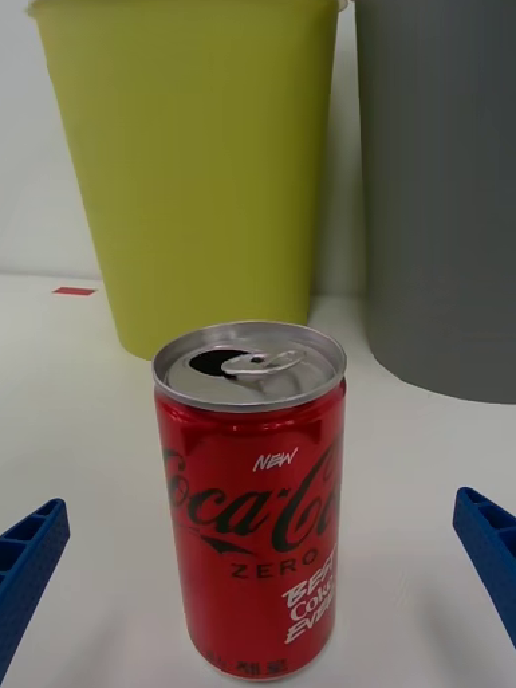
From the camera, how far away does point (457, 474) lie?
0.836 feet

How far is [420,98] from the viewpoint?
265mm

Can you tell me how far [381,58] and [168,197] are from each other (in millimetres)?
142

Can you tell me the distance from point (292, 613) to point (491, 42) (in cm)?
24.6

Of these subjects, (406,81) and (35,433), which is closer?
(406,81)

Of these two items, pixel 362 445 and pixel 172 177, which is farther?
pixel 172 177

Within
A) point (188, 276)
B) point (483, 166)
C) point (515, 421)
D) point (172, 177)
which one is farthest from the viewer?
point (188, 276)

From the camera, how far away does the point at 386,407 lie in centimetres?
31.6

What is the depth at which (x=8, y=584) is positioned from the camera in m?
0.106

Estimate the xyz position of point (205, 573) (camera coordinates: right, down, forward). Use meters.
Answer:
(-0.014, 0.063, 0.144)

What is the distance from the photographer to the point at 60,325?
0.461 meters

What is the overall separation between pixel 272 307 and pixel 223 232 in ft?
0.228

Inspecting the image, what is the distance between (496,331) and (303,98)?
180 millimetres

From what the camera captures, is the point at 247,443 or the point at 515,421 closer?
the point at 247,443

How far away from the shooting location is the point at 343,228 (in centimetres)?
47.7

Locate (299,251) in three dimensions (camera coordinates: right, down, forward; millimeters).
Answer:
(30, -67, 383)

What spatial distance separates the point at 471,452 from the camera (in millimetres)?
271

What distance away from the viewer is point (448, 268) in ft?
0.958

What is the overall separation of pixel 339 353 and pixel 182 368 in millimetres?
42

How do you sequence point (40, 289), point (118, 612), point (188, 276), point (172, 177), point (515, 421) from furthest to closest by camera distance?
point (40, 289) → point (188, 276) → point (172, 177) → point (515, 421) → point (118, 612)

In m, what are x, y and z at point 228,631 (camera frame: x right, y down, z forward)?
(-0.009, 0.084, 0.150)

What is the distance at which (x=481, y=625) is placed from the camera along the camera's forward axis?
0.584ft

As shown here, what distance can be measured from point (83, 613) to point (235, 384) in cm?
11.9
